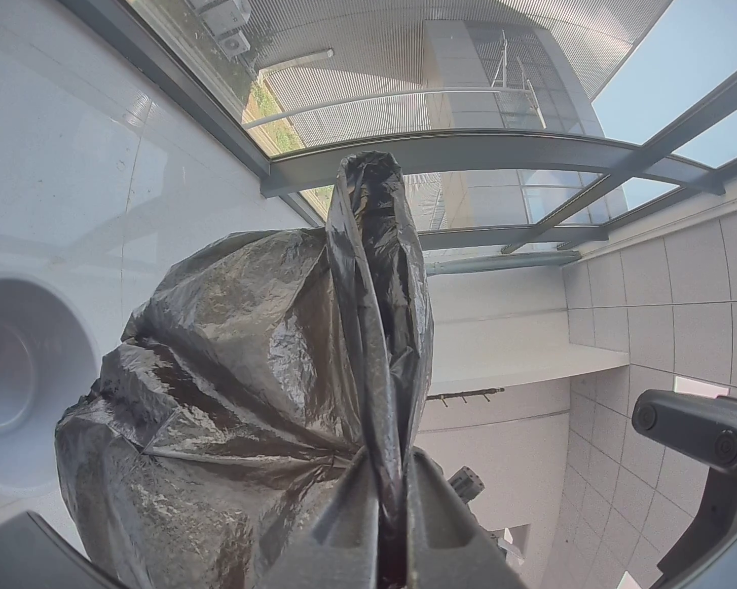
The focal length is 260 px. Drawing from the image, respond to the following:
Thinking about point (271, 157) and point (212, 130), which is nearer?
point (212, 130)

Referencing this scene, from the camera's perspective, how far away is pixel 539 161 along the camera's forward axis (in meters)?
0.982

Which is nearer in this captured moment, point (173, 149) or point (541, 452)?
point (173, 149)

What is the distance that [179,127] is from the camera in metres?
0.640

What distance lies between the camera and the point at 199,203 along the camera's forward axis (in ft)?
2.480

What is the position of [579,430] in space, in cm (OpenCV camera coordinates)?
(339.4, 217.0, 315.3)

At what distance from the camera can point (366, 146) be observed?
3.525 feet

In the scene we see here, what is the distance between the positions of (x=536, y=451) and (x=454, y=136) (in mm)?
4512

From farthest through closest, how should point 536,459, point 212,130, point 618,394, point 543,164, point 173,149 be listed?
point 536,459 → point 618,394 → point 543,164 → point 212,130 → point 173,149

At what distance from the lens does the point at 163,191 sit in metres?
0.606

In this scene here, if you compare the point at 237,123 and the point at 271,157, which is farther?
the point at 271,157

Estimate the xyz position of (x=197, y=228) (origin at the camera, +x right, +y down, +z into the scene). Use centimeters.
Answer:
(-54.1, -21.3, 74.7)

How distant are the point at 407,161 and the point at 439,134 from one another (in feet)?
0.638

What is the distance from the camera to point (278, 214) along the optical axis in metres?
1.344

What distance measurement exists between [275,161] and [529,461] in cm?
487.8

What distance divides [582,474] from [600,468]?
0.550 m

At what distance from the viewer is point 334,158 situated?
110.0 centimetres

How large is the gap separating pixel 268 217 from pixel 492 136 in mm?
1111

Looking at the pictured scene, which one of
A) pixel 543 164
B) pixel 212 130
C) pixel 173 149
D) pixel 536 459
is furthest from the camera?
pixel 536 459

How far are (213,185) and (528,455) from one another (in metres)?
4.827

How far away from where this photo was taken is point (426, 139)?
3.447ft

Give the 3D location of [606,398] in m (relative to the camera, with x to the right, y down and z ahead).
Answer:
(3.253, 1.383, 2.610)

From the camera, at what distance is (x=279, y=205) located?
1355 millimetres
